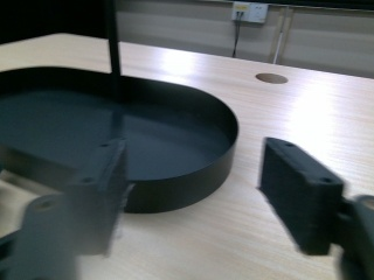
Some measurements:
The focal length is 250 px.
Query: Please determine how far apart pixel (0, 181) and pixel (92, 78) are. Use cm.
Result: 16.3 cm
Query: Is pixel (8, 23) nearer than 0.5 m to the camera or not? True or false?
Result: false
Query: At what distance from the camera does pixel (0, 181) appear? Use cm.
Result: 18.1 cm
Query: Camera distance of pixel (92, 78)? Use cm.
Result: 30.3 cm
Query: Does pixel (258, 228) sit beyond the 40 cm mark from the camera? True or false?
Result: false
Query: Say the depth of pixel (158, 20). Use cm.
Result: 146.8 cm
